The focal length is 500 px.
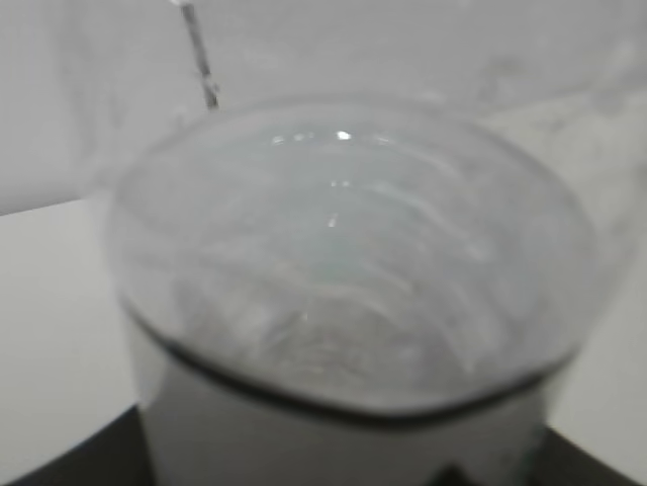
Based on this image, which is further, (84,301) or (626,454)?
(84,301)

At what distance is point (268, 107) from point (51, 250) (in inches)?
6.32

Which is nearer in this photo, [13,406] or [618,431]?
[618,431]

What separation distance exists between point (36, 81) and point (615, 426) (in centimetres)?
34.9

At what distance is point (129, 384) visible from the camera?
0.688 feet

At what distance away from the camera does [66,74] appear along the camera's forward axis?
12.18 inches

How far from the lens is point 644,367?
0.607 feet

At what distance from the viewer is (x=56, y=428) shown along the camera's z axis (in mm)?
195

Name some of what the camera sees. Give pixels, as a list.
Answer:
- bottle (344, 295)

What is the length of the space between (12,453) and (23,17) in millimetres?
238

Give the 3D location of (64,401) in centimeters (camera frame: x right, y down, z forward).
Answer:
(-10.6, 7.2, 20.6)

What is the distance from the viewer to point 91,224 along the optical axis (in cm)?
32.3

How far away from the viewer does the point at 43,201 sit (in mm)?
358

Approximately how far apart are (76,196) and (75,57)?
10.2 cm

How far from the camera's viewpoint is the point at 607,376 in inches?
7.25

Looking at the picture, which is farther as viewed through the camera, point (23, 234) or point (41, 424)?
point (23, 234)

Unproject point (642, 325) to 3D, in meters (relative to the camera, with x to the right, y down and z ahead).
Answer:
(0.128, 0.040, 0.201)

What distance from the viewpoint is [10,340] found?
241 mm
